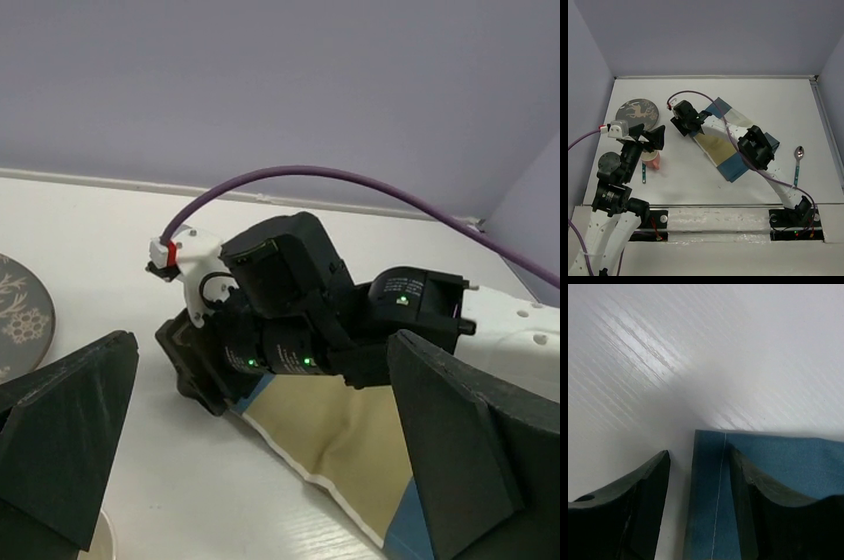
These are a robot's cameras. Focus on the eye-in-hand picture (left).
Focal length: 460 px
The camera is separated from pixel 79,461 by 4 inches.
Between pixel 305,58 and the mat located at 358,432, the one lying at greater depth is pixel 305,58.
The mat located at 358,432 and pixel 79,461 sit about 17 inches from each other.
Pixel 243,143 sits 28 inches from the camera.
